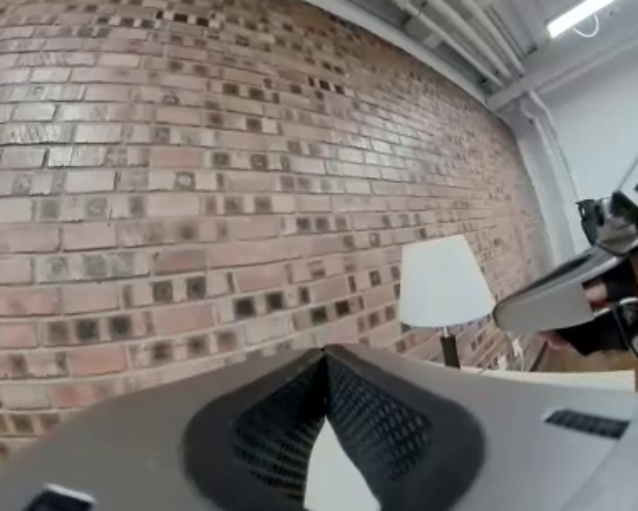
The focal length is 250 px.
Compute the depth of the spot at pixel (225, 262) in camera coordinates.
53.0 cm
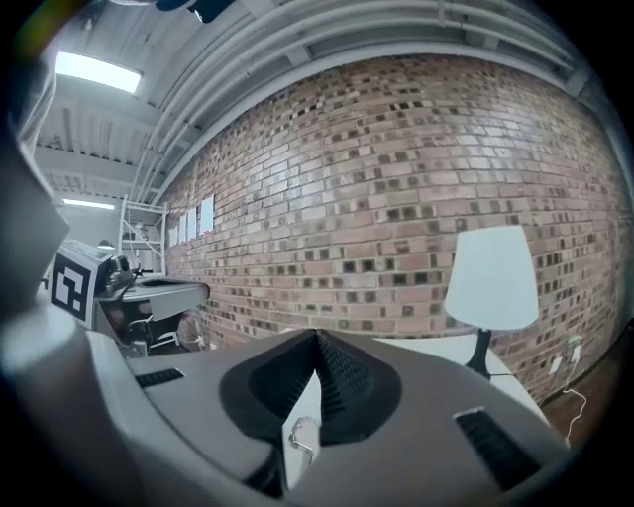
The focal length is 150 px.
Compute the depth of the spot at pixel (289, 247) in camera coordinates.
66.7 cm
